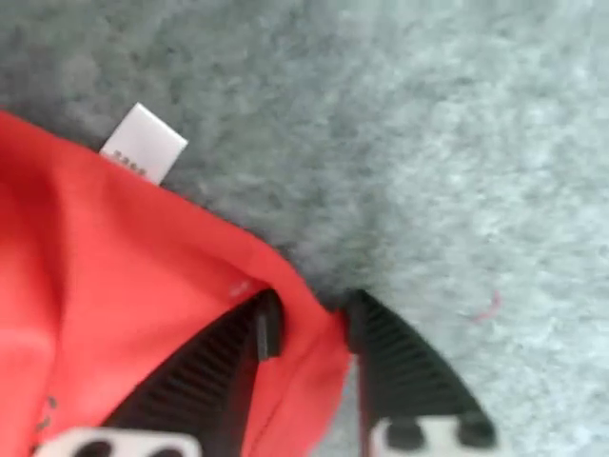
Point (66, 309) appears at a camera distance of 12.7 centimetres.
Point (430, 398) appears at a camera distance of 8.5 centimetres.
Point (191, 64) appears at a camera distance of 12.1 centimetres.
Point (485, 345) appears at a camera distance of 14.8 centimetres.
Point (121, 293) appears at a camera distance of 12.8 centimetres.
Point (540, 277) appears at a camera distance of 13.9 centimetres.
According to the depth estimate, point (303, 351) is 13.1 centimetres from the camera.
